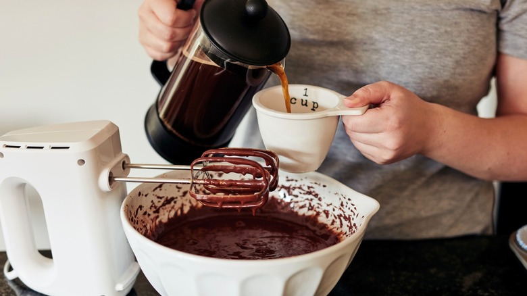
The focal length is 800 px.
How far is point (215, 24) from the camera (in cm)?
78.9
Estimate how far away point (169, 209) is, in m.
0.882
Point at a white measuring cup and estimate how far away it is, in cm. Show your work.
Location: (300, 124)
Edges: (262, 136), (367, 106)
Apparent size = √((367 − 262)² + (136 − 106)²) = 109 px
Real size ≈ 11.0 cm
Distance from the camera = focal length × real size / apparent size = 800 × 11.0 / 109 = 80.7 cm
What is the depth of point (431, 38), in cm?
101.2
